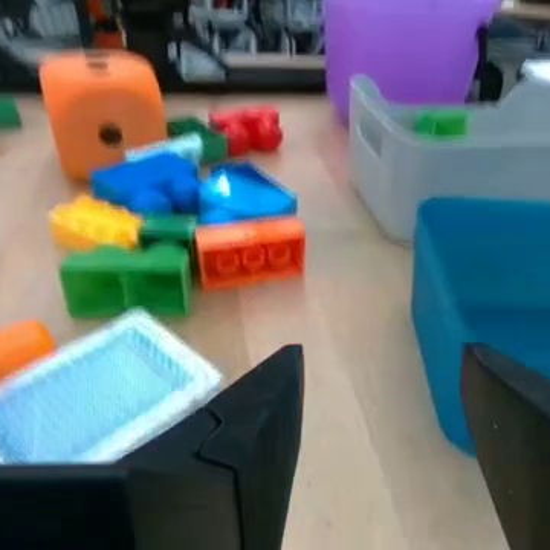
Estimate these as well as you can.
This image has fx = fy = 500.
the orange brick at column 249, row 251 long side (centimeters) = 6
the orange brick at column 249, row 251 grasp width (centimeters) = 4
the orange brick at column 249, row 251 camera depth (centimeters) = 29
